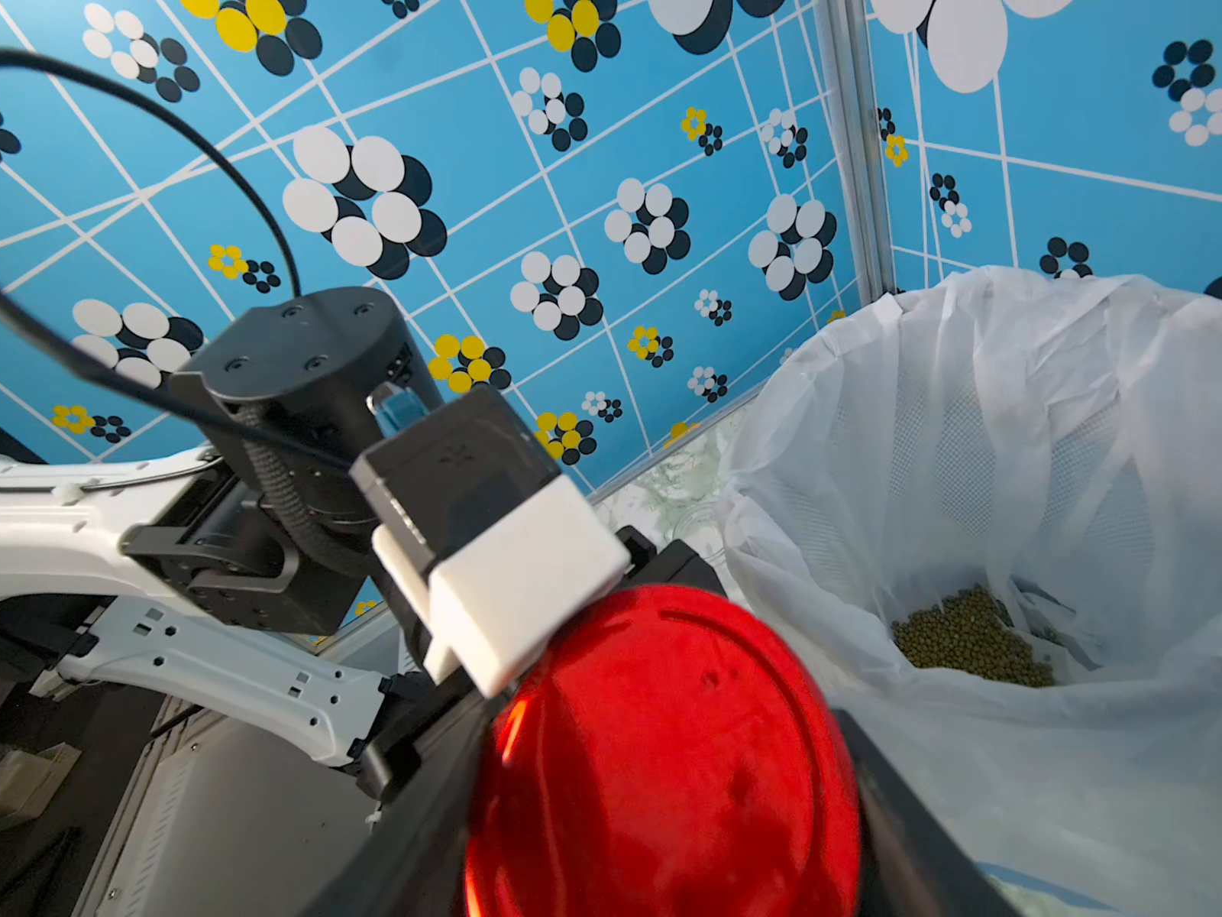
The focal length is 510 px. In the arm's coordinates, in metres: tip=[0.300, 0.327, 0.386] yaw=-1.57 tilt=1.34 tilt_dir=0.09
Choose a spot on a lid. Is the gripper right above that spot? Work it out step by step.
Lid: pixel (673, 763)
Going straight down, the gripper lands at: (643, 740)
Error right in the picture ≈ 0.013 m
Error up in the picture ≈ -0.013 m
Picture right, in the arm's axes = (cos(yaw), sin(yaw)) = (cos(-1.57), sin(-1.57)) = (0.001, -1.000)
Picture up, in the arm's axes = (-sin(yaw), cos(yaw)) = (1.000, 0.001)
Move = error right × picture right + error up × picture up = 0.013 × (0.001, -1.000) + (-0.013) × (1.000, 0.001) = (-0.013, -0.013) m
Target = tip + move = (0.300, 0.327) + (-0.013, -0.013) = (0.287, 0.314) m
Length of the move = √((-0.013)² + (-0.013)²) = 0.018 m
Lined up (within 0.02 m)? 0.018 < 0.02, so yes
